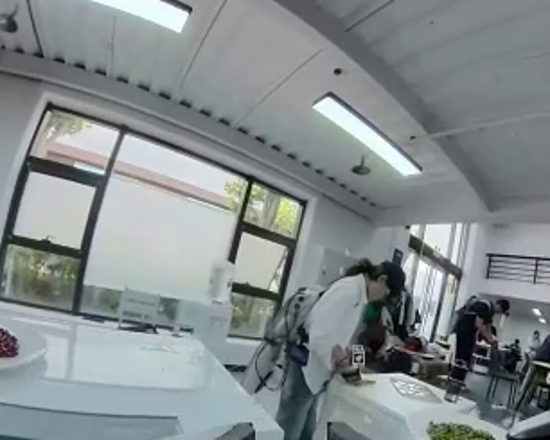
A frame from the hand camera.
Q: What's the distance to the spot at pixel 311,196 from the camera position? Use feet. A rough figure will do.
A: Approx. 13 feet.
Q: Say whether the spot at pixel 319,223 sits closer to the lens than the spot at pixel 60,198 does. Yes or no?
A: No.
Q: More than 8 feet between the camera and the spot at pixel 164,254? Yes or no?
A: Yes.
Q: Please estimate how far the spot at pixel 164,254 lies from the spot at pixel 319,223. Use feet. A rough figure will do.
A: Approx. 7 feet.
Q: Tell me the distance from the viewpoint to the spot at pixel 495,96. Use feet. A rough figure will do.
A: Approx. 6 feet.
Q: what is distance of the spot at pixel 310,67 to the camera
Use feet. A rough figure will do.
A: Approx. 7 feet.
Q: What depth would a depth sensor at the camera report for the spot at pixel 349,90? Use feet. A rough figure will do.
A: Approx. 7 feet.
